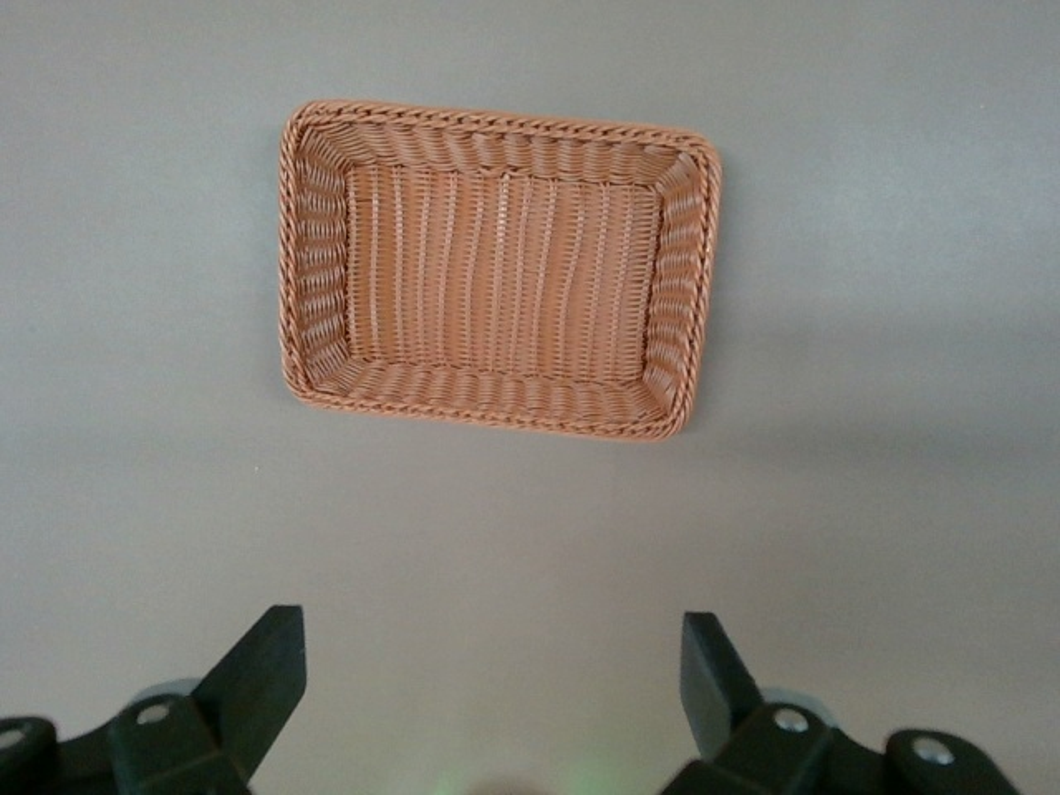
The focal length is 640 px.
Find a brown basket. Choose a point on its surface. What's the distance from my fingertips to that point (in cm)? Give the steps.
Where the fingertips would meet: at (494, 647), depth ≈ 16.4 cm
Brown basket: at (499, 139), depth ≈ 50.5 cm
Ahead = object depth − fingertip depth = 50.5 − 16.4 = 34.1 cm
Right of the fingertips ≈ -1.8 cm
Down from the fingertips ≈ -27.1 cm
Distance = √(ahead² + right² + down²) = √(34.1² + (-1.8)² + (-27.1)²) = 43.6 cm
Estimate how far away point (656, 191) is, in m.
0.543
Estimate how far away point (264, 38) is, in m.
0.540
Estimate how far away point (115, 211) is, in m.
0.576
